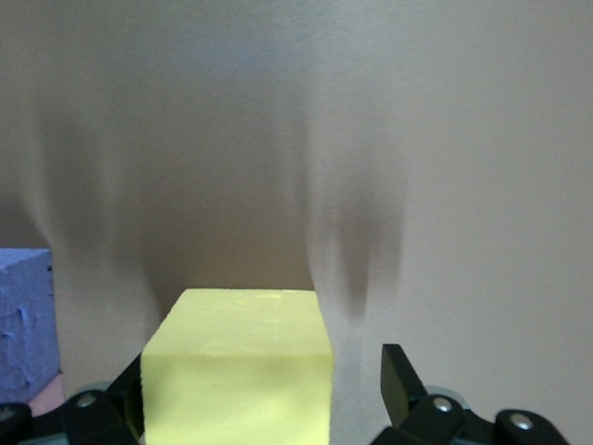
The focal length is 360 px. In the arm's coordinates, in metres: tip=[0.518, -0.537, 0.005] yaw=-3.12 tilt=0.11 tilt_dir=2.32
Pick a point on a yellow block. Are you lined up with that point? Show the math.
Yellow block: pixel (237, 362)
Going straight down, the gripper lands at: (276, 351)
Error right in the image ≈ -0.011 m
Error up in the image ≈ 0.030 m (measured in the arm's xy plane; from this camera angle, the point appears below the landing spot)
Image right, in the arm's axes = (cos(yaw), sin(yaw)) = (cos(-3.12), sin(-3.12)) = (-1.000, -0.022)
Image up, in the arm's axes = (-sin(yaw), cos(yaw)) = (0.022, -1.000)
Move = error right * image right + error up * image up = -0.011 * (-1.000, -0.022) + 0.030 * (0.022, -1.000) = (0.012, -0.030) m
Target = tip + move = (0.518, -0.537) + (0.012, -0.030) = (0.530, -0.567) m
Distance to move = sqrt(0.012^2 + (-0.030)^2) = 0.032 m
Lined up (within 0.02 m)? 0.032 >= 0.02, so no
